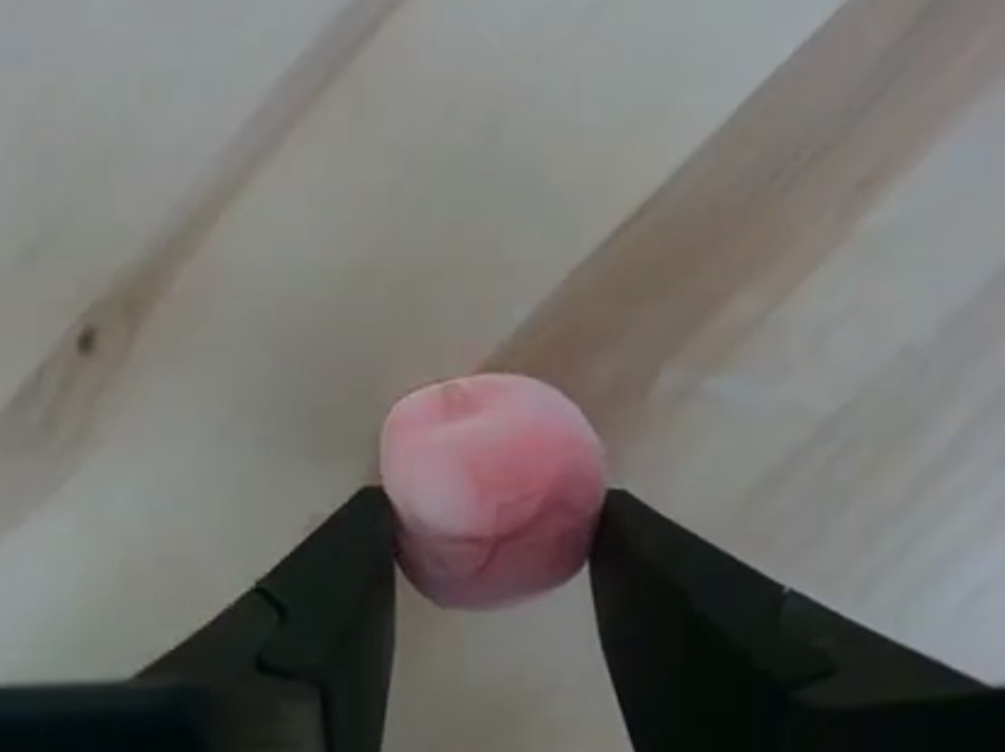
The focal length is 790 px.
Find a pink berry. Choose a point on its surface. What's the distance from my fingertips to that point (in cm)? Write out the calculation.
Where the fingertips would meet: at (505, 532), depth ≈ 11.0 cm
Pink berry: at (495, 485), depth ≈ 9.7 cm
Forward = object depth − fingertip depth = 9.7 − 11.0 = -1.3 cm
Right of the fingertips ≈ -0.2 cm
Down from the fingertips ≈ -0.8 cm
Distance = √(forward² + right² + down²) = √((-1.3)² + (-0.2)² + (-0.8)²) = 1.5 cm
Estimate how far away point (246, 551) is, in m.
0.126
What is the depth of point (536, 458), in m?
0.099
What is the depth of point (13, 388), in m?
0.116
